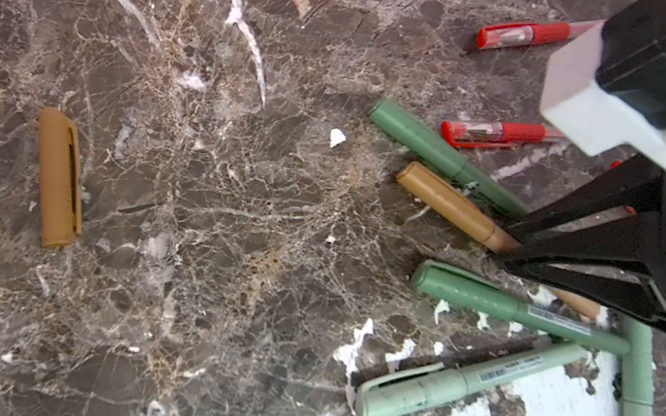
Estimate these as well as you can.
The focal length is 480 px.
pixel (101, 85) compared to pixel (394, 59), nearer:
pixel (101, 85)
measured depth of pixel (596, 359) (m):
0.324
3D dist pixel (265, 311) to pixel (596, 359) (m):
0.201
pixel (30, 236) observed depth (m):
0.185
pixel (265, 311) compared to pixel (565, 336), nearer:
pixel (265, 311)
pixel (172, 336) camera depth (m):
0.210
